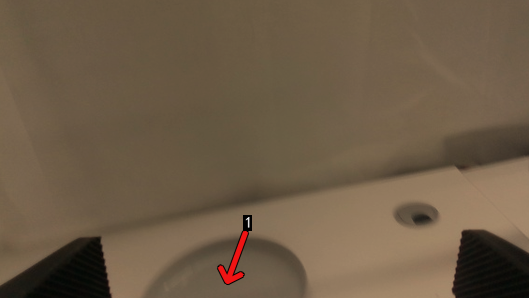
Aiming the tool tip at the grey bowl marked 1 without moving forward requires 5.6 centimeters left and 24.4 centimeters down.
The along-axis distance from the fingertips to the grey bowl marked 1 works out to 30.9 centimeters.
